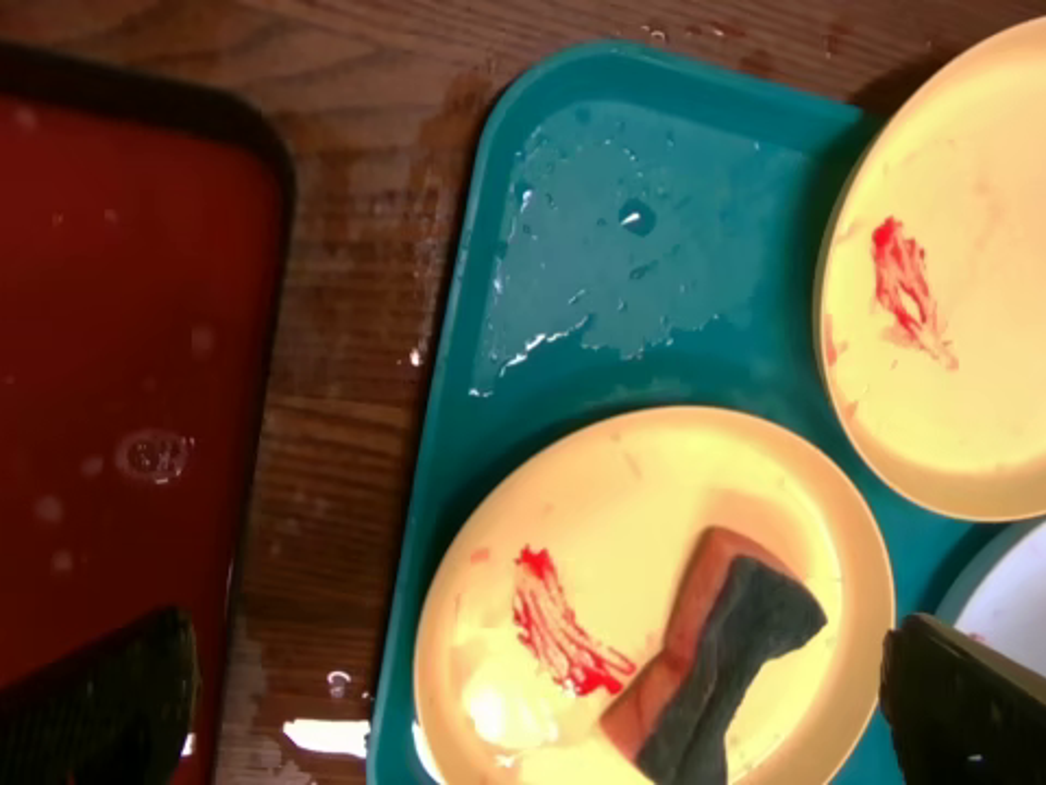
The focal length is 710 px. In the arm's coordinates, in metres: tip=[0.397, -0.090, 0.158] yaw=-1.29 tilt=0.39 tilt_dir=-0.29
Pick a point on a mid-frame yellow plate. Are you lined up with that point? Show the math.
Mid-frame yellow plate: at (663, 472)
Spot straight below the gripper: (442, 433)
Gap right in the image: about 0.082 m
Gap up in the image: about -0.018 m
Image right, in the arm's axes = (cos(yaw), sin(yaw)) = (cos(-1.29), sin(-1.29)) = (0.277, -0.961)
Image up, in the arm's axes = (-sin(yaw), cos(yaw)) = (0.961, 0.277)
Move = gap right * image right + gap up * image up = 0.082 * (0.277, -0.961) + (-0.018) * (0.961, 0.277) = (0.005, -0.084) m
New position = tip + move = (0.397, -0.090) + (0.005, -0.084) = (0.402, -0.174) m
Distance to move = sqrt(0.005^2 + (-0.084)^2) = 0.084 m
Lined up (within 0.02 m)? 0.084 >= 0.02, so no
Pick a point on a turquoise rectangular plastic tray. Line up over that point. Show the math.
Turquoise rectangular plastic tray: at (663, 166)
Spot straight below the gripper: (442, 433)
Gap right in the image: about 0.079 m
Gap up in the image: about 0.094 m
Image right, in the arm's axes = (cos(yaw), sin(yaw)) = (cos(-1.29), sin(-1.29)) = (0.277, -0.961)
Image up, in the arm's axes = (-sin(yaw), cos(yaw)) = (0.961, 0.277)
Move = gap right * image right + gap up * image up = 0.079 * (0.277, -0.961) + 0.094 * (0.961, 0.277) = (0.112, -0.050) m
New position = tip + move = (0.397, -0.090) + (0.112, -0.050) = (0.509, -0.140) m
Distance to move = sqrt(0.112^2 + (-0.050)^2) = 0.123 m
Lined up to begin with (within 0.02 m)? 0.123 >= 0.02, so no
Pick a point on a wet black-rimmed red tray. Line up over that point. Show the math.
Wet black-rimmed red tray: at (68, 188)
Spot straight below the gripper: (442, 433)
Gap right in the image: about -0.114 m
Gap up in the image: about 0.080 m
Image right, in the arm's axes = (cos(yaw), sin(yaw)) = (cos(-1.29), sin(-1.29)) = (0.277, -0.961)
Image up, in the arm's axes = (-sin(yaw), cos(yaw)) = (0.961, 0.277)
Move = gap right * image right + gap up * image up = -0.114 * (0.277, -0.961) + 0.080 * (0.961, 0.277) = (0.045, 0.132) m
New position = tip + move = (0.397, -0.090) + (0.045, 0.132) = (0.442, 0.042) m
Distance to move = sqrt(0.045^2 + 0.132^2) = 0.139 m
Lined up to begin with (within 0.02 m)? 0.139 >= 0.02, so no
